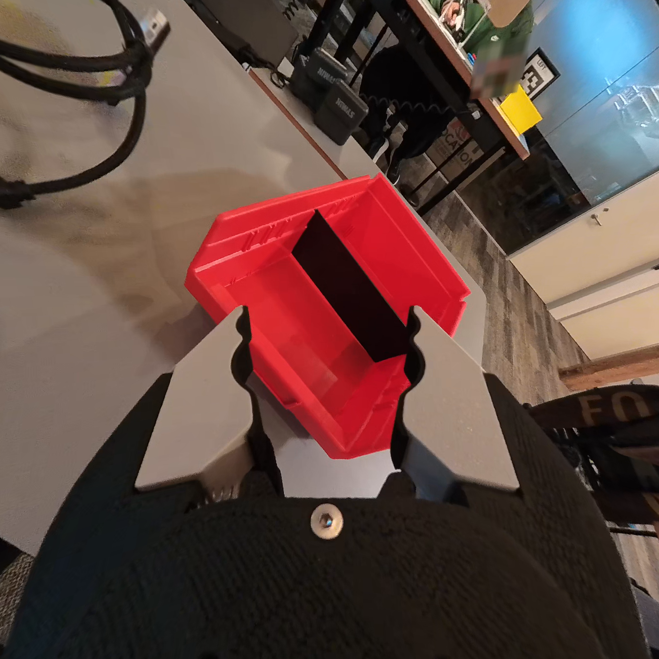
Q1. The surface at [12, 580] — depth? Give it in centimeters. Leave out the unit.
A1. 55

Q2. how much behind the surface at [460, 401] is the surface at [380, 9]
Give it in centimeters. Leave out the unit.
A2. 117

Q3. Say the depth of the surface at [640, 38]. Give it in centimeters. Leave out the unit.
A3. 229

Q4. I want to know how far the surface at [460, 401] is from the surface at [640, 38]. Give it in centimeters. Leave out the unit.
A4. 415

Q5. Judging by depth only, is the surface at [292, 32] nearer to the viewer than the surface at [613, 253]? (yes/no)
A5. yes

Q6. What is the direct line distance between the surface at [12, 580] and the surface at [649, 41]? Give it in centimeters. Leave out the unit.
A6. 468

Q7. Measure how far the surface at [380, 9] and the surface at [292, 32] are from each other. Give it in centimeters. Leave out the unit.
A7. 119

